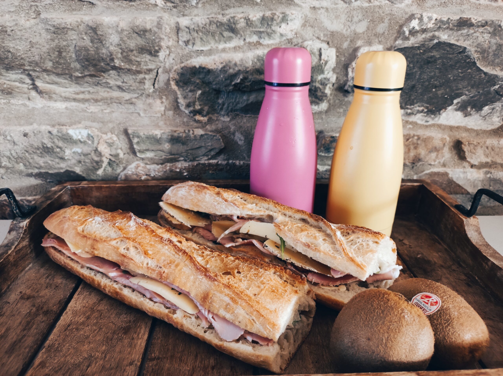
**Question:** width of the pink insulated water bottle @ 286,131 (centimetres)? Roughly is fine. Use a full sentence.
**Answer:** The pink insulated water bottle @ 286,131 measures 6 cm across.

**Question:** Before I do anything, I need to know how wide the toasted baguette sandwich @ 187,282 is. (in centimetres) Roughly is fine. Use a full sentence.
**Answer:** To fit around the toasted baguette sandwich @ 187,282, the fingers should spread 7 cm.

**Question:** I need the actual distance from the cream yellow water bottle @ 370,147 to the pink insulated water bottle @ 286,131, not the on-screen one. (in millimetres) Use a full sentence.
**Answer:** Measured point to point, the cream yellow water bottle @ 370,147 and the pink insulated water bottle @ 286,131 are 81 mm apart.

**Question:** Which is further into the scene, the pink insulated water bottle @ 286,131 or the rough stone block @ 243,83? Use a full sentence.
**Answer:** Measured from the camera, the farther of the pink insulated water bottle @ 286,131 and the rough stone block @ 243,83 is the rough stone block.

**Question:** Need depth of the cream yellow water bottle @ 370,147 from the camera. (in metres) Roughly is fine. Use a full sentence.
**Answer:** The range from the camera to the cream yellow water bottle @ 370,147 is 0.39 m.

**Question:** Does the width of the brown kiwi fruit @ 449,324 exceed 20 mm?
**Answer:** yes

